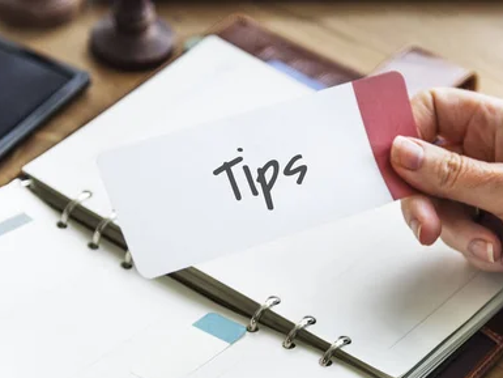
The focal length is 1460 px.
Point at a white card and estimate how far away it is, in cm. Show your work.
Location: (258, 173)
Edge pixels: (119, 220), (412, 123)
Apparent size = √((412 − 119)² + (220 − 123)²) = 309 px
Real size ≈ 13.4 cm
Distance = focal length × real size ÷ apparent size = 1460 × 13.4 ÷ 309 = 63.3 cm
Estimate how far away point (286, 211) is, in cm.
63.5
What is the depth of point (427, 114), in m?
0.69
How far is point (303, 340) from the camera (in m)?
0.63
